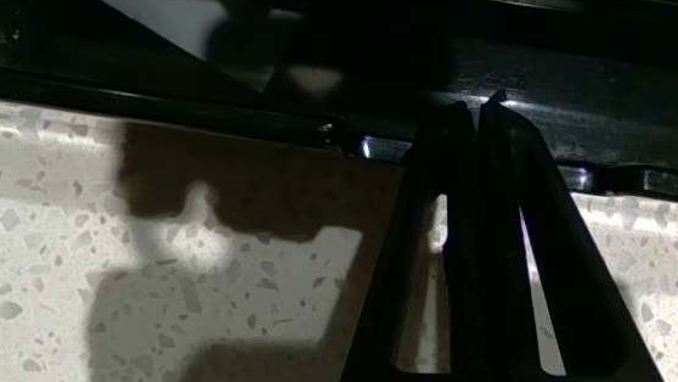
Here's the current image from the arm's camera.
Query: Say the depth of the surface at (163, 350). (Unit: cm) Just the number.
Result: 17.2
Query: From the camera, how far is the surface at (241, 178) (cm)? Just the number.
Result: 17.3
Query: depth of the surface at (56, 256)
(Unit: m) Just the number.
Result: 0.174
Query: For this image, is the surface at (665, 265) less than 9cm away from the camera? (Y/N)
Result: N
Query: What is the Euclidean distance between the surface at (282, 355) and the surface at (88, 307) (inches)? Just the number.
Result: 1.7
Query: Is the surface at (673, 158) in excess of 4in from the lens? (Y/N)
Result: Y
